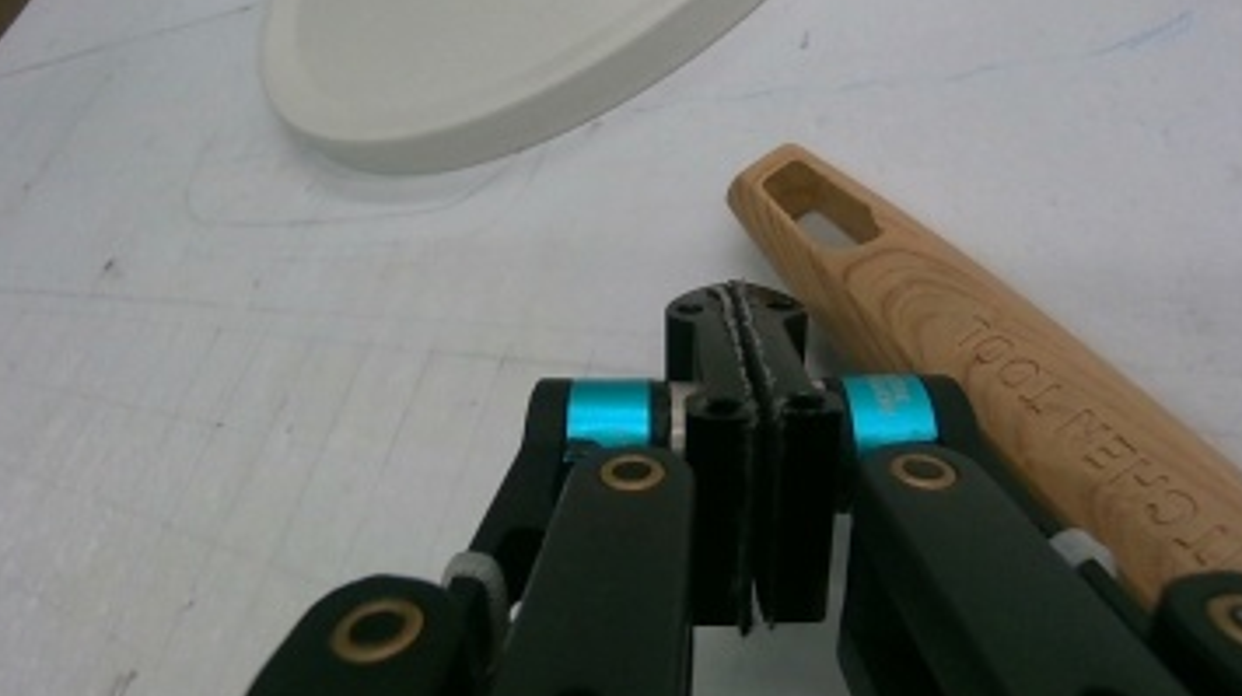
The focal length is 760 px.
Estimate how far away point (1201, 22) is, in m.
0.112
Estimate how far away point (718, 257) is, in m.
0.133
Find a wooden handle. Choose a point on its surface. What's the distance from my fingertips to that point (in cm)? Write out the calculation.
Where the fingertips would meet: at (711, 365), depth ≈ 11.2 cm
Wooden handle: at (921, 313), depth ≈ 8.5 cm
Forward = object depth − fingertip depth = 8.5 − 11.2 = -2.7 cm
Right of the fingertips ≈ 2.1 cm
Down from the fingertips ≈ -0.7 cm
Total distance = √(forward² + right² + down²) = √((-2.7)² + 2.1² + (-0.7)²) = 3.5 cm
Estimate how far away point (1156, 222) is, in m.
0.102
